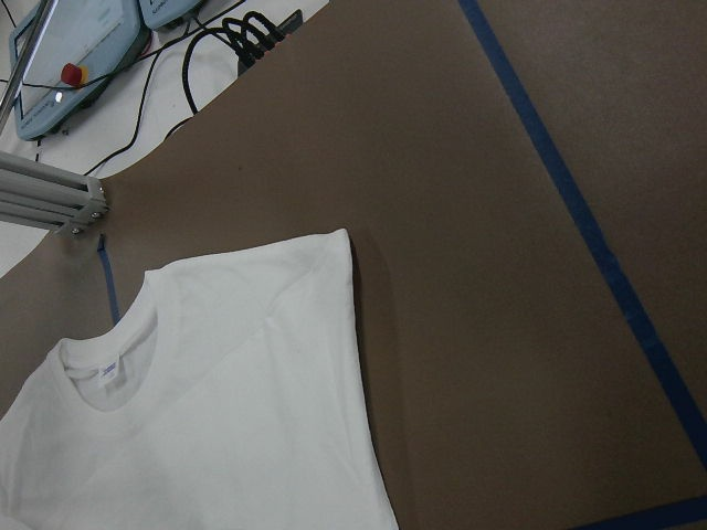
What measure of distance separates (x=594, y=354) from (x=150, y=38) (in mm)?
677

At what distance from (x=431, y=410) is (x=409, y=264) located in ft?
0.307

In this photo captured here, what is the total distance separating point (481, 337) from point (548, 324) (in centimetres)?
4.0

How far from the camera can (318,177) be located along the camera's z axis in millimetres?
386

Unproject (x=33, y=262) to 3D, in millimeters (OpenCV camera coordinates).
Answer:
(-361, -1, 573)

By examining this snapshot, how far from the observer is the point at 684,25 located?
0.901ft

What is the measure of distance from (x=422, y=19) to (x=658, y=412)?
28.7cm

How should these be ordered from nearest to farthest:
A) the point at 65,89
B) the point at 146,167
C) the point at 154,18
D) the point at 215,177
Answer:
the point at 215,177 → the point at 146,167 → the point at 154,18 → the point at 65,89

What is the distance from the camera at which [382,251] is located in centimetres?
35.0

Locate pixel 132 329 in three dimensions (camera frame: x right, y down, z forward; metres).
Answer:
(-0.205, 0.061, 0.470)

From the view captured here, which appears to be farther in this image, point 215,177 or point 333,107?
point 215,177

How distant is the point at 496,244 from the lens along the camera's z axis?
310 millimetres

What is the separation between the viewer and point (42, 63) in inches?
30.69

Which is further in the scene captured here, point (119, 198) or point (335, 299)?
point (119, 198)

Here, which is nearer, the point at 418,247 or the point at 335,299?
the point at 418,247

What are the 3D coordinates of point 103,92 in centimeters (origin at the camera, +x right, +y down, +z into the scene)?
(-36.2, -24.7, 73.5)

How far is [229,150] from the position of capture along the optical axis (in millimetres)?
439

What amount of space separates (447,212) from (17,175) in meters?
0.361

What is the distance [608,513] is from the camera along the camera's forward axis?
10.27 inches

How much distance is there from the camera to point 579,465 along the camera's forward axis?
27.1 cm

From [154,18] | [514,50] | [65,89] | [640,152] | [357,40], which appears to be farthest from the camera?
[65,89]

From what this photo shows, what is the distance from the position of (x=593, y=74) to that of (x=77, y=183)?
0.443m

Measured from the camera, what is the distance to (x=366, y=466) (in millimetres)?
326
